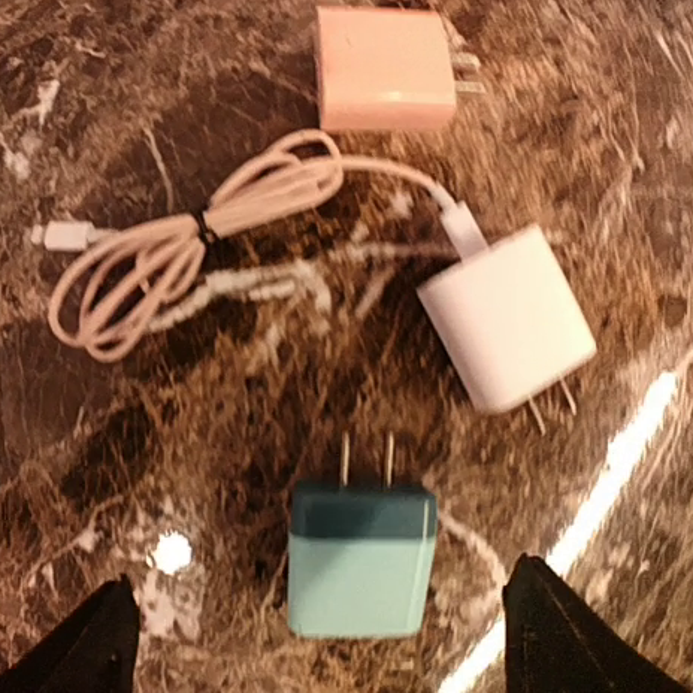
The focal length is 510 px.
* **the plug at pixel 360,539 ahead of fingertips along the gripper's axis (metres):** 0.035
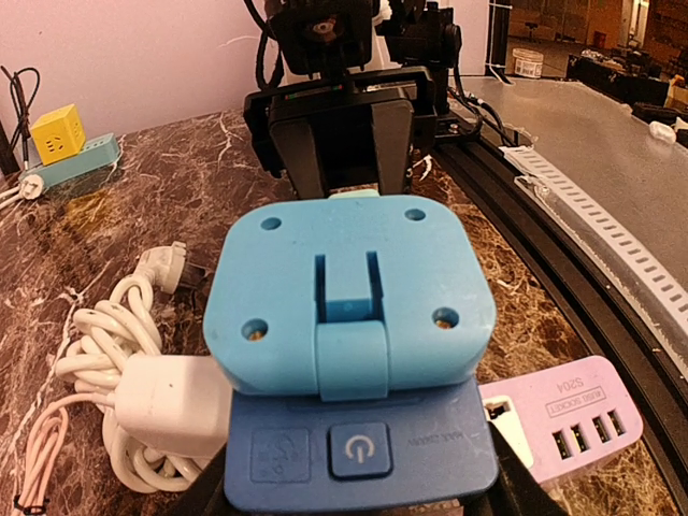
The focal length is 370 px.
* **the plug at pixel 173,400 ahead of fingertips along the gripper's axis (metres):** 0.007
